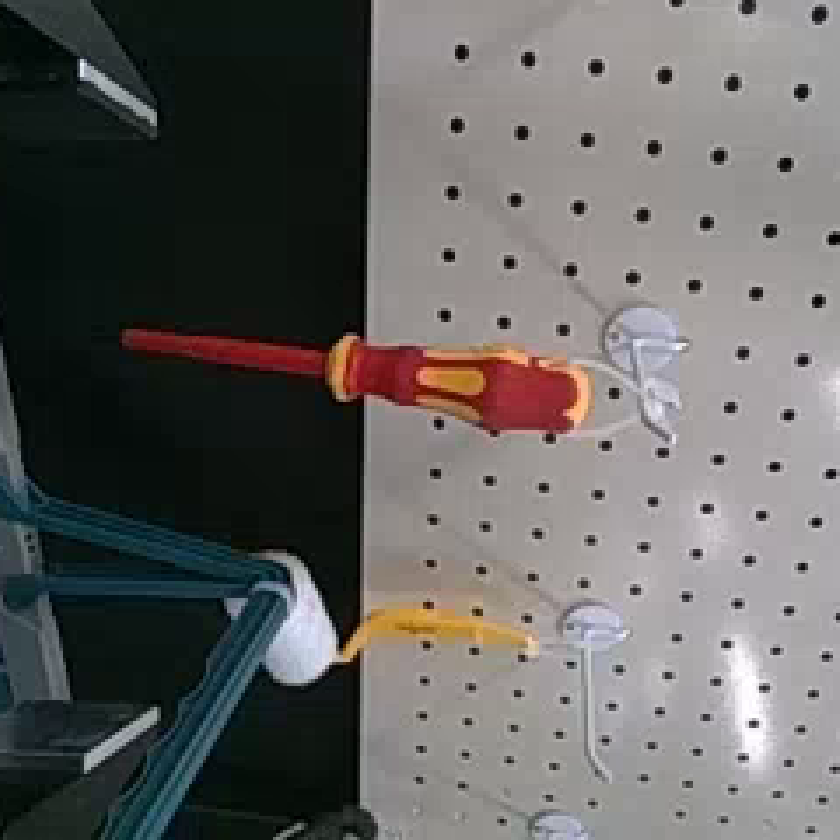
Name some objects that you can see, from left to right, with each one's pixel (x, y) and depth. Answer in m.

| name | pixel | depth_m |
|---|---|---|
| white plastic part | [306, 645] | 0.409 |
| yellow plastic hook | [404, 621] | 0.422 |
| red and yellow screwdriver | [498, 390] | 0.290 |
| white pegboard hook | [589, 628] | 0.434 |
| white pegboard hook | [638, 344] | 0.364 |

